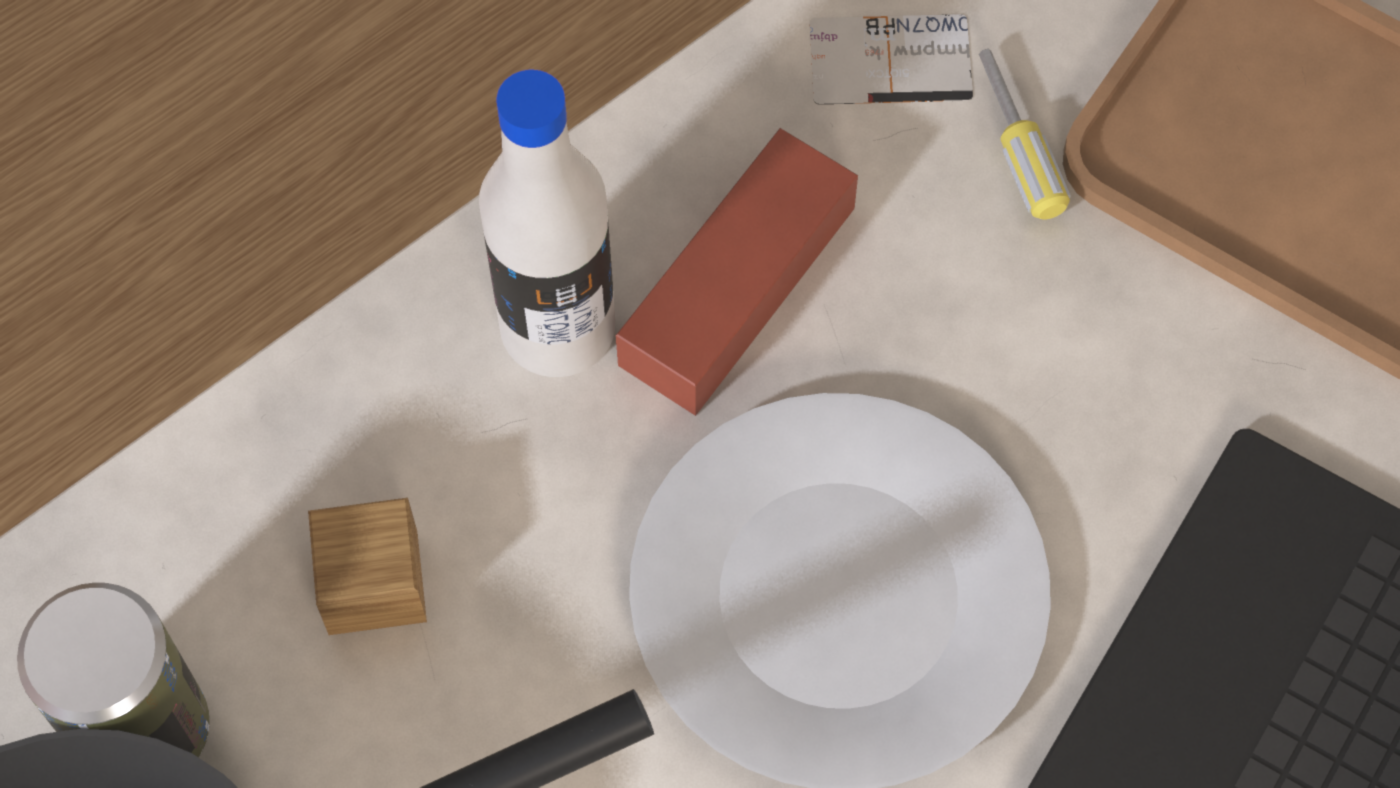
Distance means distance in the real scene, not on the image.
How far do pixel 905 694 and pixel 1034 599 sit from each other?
0.079 metres

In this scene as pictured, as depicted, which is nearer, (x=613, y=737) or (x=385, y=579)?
(x=613, y=737)

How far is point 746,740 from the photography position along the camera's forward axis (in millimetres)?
1267

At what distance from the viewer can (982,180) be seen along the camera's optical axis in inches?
55.34

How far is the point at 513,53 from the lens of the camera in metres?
2.252

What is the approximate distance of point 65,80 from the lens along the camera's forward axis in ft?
7.355

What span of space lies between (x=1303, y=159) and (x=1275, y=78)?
0.051m

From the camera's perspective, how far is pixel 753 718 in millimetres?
1275

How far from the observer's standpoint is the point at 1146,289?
1.379m

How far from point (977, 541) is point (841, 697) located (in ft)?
0.344

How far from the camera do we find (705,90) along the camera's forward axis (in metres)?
1.428

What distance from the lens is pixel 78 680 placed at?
116.7 centimetres

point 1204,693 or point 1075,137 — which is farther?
point 1075,137

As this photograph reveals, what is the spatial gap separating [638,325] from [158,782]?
325 millimetres

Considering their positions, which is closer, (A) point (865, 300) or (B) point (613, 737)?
(B) point (613, 737)

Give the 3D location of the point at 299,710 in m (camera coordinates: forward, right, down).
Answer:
(1.288, -0.195, 0.154)

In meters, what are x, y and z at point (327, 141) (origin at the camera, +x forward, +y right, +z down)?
(2.217, -0.312, -0.212)

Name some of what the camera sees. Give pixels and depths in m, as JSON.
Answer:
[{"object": "block", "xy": [736, 271], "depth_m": 1.341}, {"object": "screwdriver", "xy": [1027, 153], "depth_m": 1.388}]
